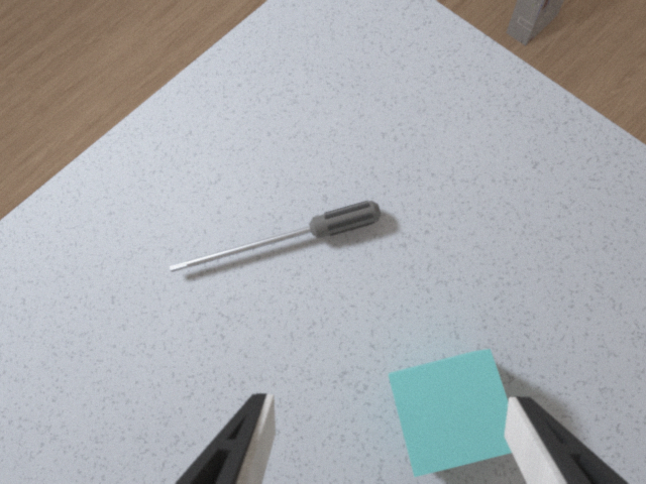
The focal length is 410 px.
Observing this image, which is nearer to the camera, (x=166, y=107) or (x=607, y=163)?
(x=607, y=163)

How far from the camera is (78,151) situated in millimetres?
1447

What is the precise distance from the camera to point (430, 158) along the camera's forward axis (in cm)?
24.7

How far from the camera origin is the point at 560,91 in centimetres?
24.5

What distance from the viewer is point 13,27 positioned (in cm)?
166.0

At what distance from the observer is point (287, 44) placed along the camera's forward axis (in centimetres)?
28.8

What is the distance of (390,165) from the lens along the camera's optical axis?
0.820 feet

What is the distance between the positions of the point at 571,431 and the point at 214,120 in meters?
0.276

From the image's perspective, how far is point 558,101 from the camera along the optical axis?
243 mm

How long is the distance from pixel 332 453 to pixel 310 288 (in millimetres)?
86

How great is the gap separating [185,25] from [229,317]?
1596 mm

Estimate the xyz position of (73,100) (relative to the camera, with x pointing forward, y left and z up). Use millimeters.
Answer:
(1514, 869, 496)

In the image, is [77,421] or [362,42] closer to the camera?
[77,421]

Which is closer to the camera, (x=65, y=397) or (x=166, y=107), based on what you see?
(x=65, y=397)

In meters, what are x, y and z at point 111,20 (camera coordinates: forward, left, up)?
(1.594, 0.780, 0.822)

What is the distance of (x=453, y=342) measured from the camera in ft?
0.706

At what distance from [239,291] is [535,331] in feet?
0.543

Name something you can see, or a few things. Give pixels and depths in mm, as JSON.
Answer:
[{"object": "block", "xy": [451, 411], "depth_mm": 172}, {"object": "screwdriver", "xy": [317, 229], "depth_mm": 233}]
